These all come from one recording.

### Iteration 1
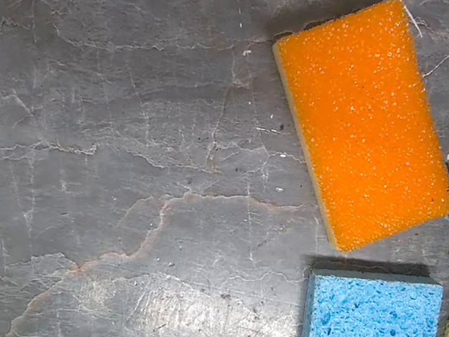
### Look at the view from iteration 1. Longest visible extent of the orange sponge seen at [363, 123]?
roughly 4.4 inches


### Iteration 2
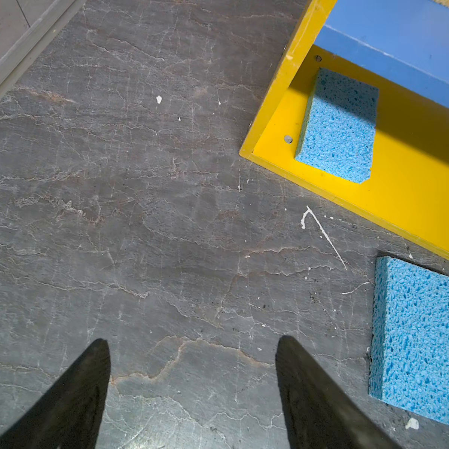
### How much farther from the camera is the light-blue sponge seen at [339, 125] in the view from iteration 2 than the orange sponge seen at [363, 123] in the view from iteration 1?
2.0 inches

